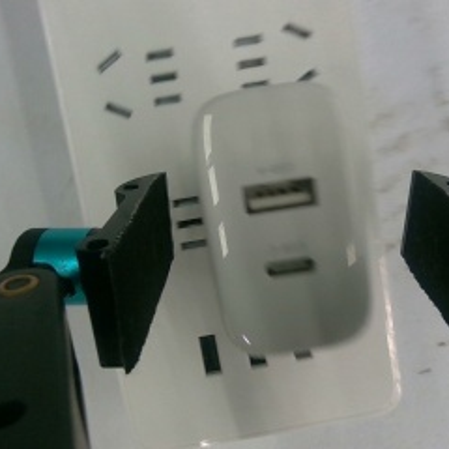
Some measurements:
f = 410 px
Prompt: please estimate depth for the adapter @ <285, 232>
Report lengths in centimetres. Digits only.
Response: 10.9

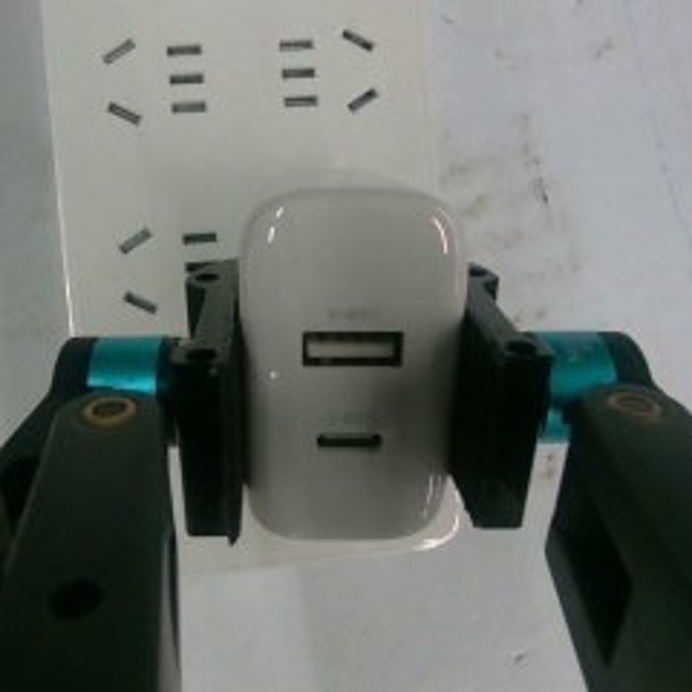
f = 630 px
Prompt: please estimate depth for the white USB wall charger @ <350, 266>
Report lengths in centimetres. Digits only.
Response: 9.3

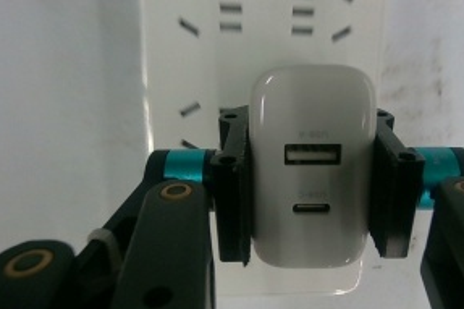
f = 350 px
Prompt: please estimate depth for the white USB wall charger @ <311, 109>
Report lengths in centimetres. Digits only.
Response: 9.4

